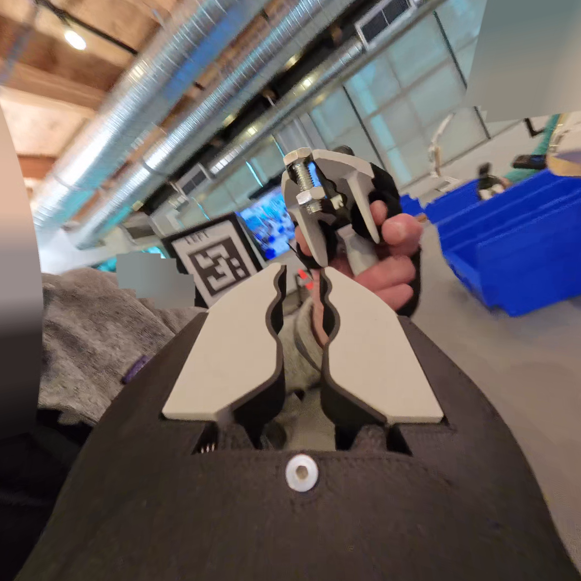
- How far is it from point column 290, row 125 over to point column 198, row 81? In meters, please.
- 1.75 meters
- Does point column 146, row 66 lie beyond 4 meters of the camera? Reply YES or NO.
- NO
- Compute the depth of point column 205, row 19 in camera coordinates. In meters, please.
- 2.21 meters
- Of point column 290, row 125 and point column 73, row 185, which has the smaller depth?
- point column 73, row 185
